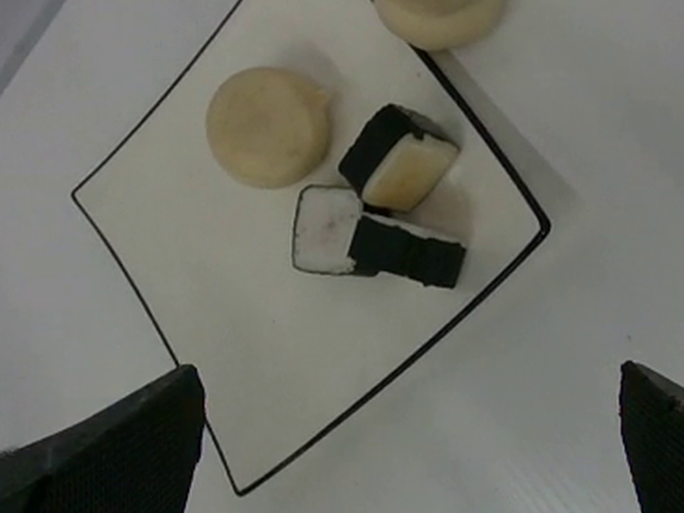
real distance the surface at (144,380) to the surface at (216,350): 6.4 centimeters.
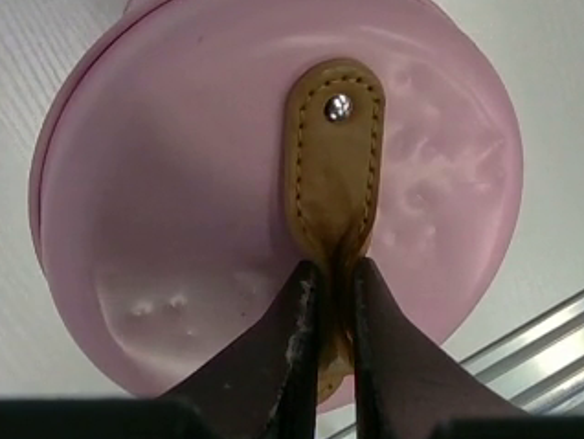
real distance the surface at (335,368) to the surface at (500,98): 6.7 centimeters.
